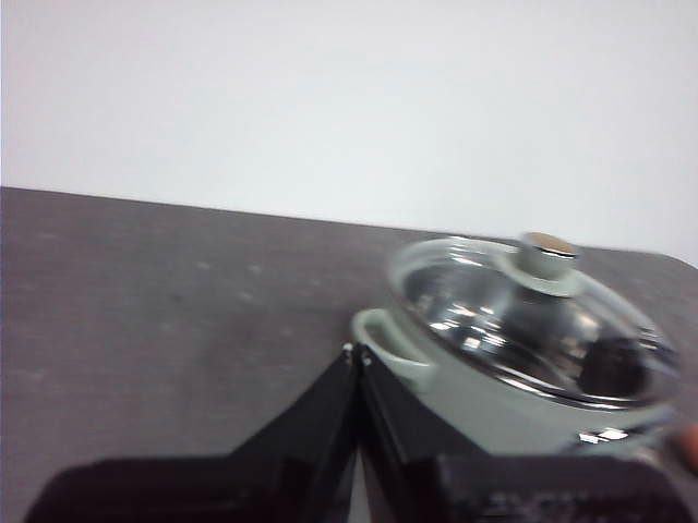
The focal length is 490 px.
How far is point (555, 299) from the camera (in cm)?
37.9
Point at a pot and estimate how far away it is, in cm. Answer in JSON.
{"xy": [507, 340], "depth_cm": 50.5}
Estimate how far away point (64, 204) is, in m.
0.712
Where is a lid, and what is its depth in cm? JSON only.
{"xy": [570, 320], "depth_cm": 47.8}
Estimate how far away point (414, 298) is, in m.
0.459
